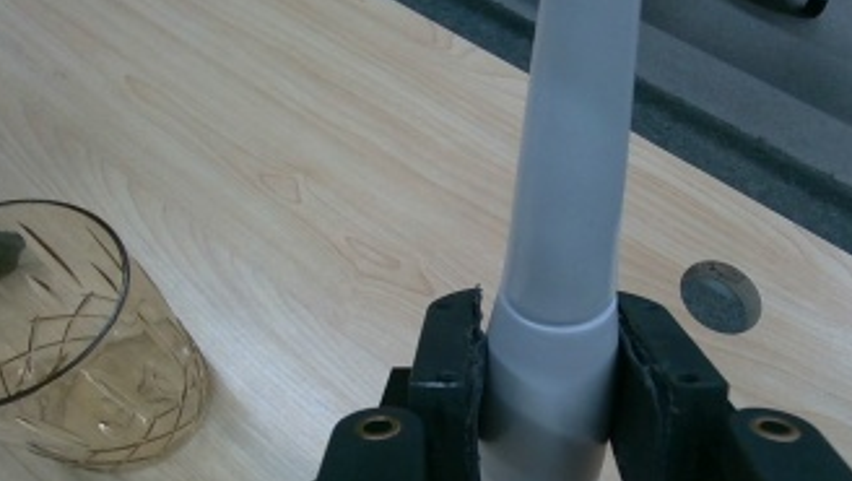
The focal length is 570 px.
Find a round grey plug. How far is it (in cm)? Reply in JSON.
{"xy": [720, 297], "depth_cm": 33.7}
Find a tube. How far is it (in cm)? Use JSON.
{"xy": [572, 185], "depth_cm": 7.5}
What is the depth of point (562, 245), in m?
0.08
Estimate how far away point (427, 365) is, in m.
0.08
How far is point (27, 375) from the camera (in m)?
0.24
